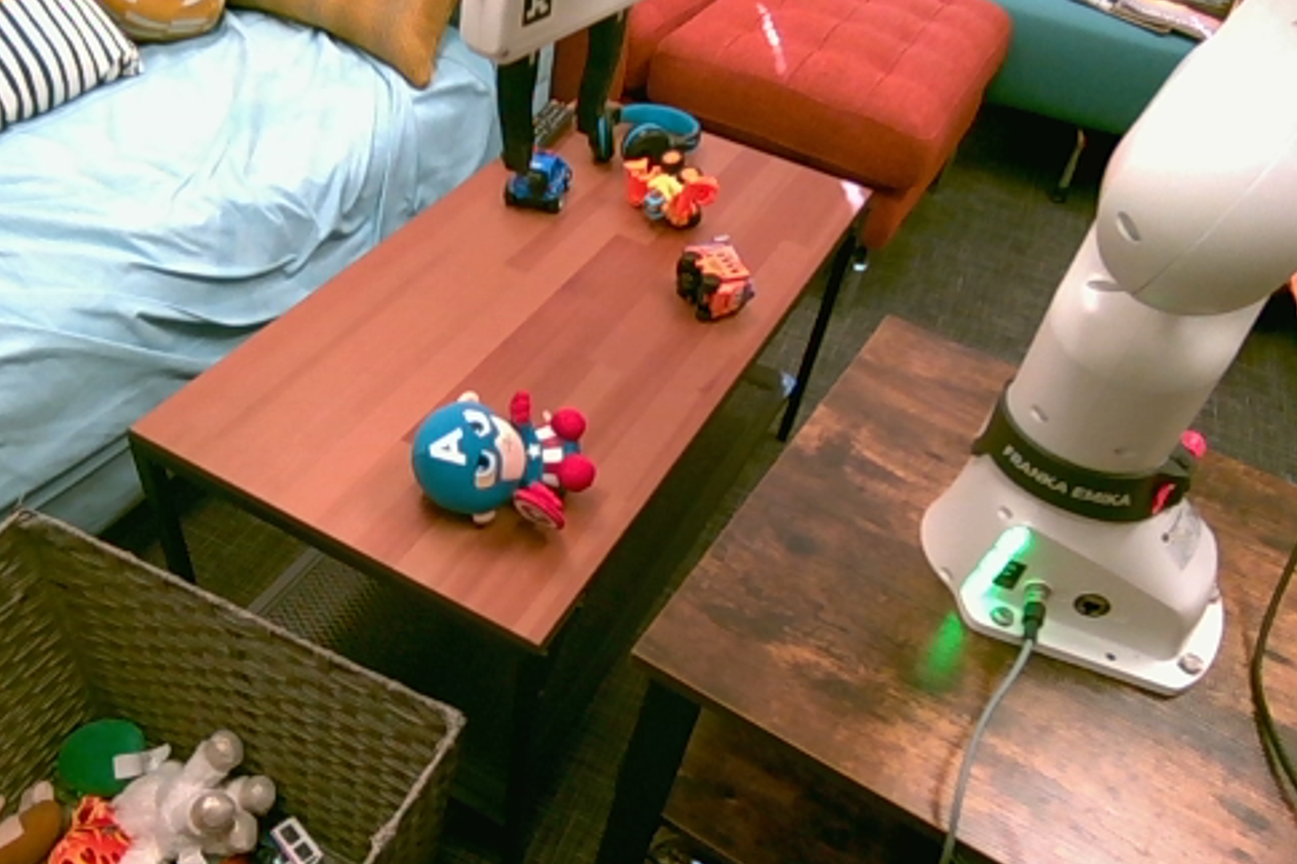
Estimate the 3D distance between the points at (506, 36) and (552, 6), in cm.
4.7
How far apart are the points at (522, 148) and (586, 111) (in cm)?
9.1
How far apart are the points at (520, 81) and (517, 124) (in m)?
0.04
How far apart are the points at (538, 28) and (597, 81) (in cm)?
12.3
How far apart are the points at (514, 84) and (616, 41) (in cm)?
11.0
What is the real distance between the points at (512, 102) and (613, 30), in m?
0.10
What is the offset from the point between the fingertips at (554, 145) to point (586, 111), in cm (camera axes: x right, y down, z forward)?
2.5, -3.1, 1.3
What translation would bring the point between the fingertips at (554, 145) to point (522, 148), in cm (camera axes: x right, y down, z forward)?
-2.3, 1.8, -4.6
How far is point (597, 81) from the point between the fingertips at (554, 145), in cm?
5.6
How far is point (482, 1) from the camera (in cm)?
64.4
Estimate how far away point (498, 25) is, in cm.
64.6
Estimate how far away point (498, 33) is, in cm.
65.0
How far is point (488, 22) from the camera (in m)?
0.65
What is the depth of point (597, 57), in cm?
78.0
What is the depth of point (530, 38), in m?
0.68
